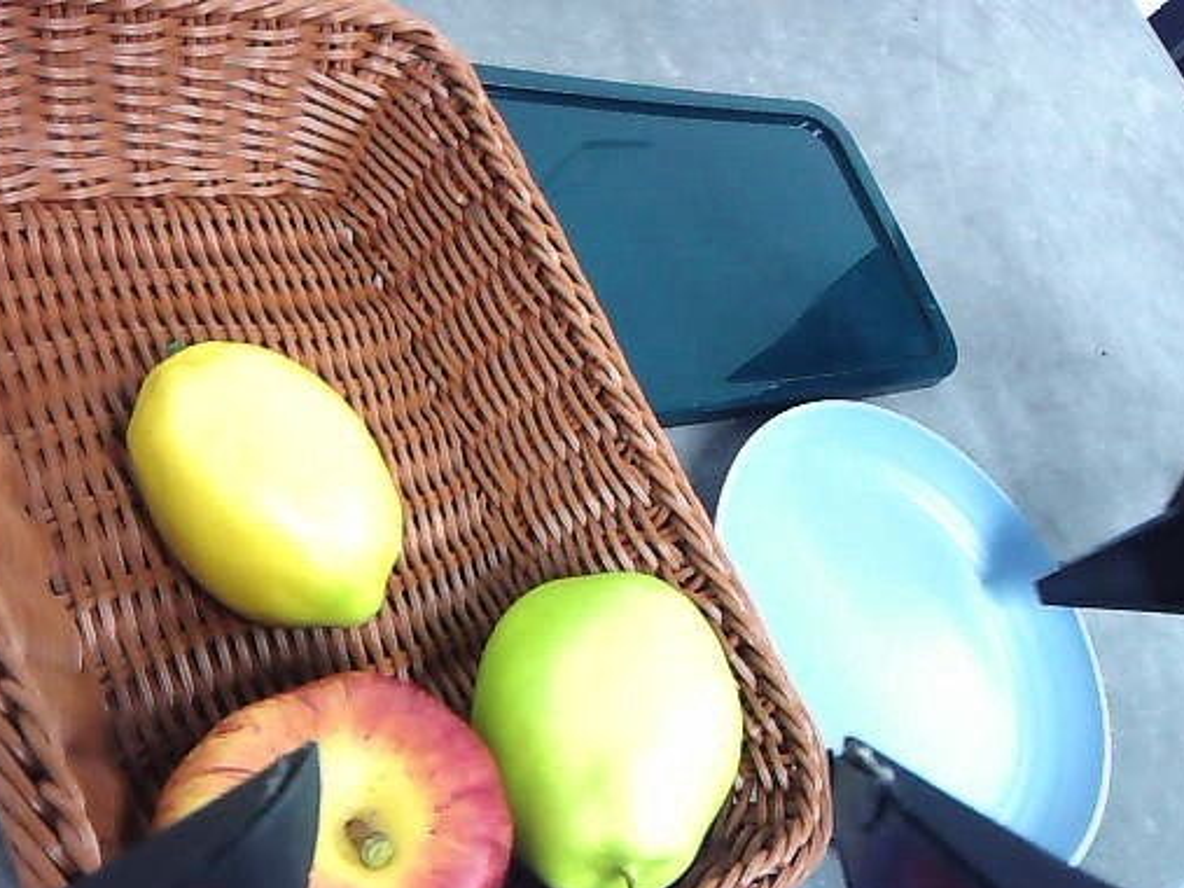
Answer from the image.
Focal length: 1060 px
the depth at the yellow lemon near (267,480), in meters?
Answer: It's roughly 0.252 m from the lens.
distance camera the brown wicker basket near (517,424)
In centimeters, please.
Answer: Somewhere near 33.5 cm.
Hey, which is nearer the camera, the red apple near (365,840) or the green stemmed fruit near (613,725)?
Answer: the red apple
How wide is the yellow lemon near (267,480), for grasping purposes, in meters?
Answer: About 0.080 m.
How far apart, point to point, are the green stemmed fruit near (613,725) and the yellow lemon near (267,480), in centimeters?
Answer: About 10.0 cm apart.
